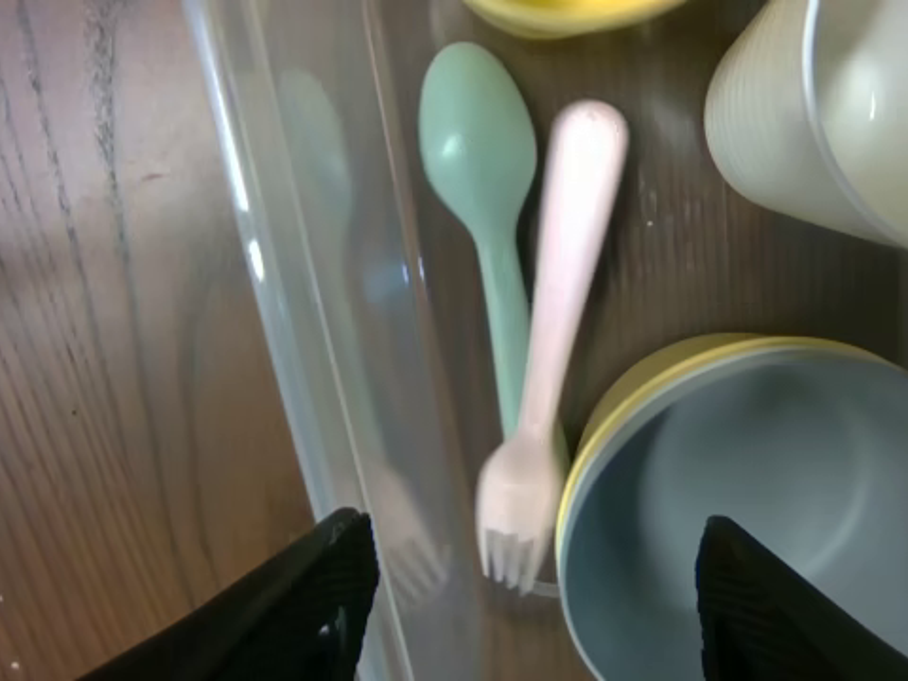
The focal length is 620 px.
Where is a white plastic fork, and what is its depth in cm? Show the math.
Pixel: (523, 473)
Opposite edges: (501, 581), (597, 102)
Apparent span = √((597 − 501)² + (581 − 102)²) = 489 px
Actual span ≈ 17.0 cm
Depth = focal length × actual span / apparent span = 620 × 17.0 / 489 = 21.6 cm
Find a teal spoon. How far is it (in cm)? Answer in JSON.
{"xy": [477, 125], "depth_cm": 18.6}
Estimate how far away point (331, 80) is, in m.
0.185
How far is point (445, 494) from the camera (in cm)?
22.5
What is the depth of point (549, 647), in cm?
24.7
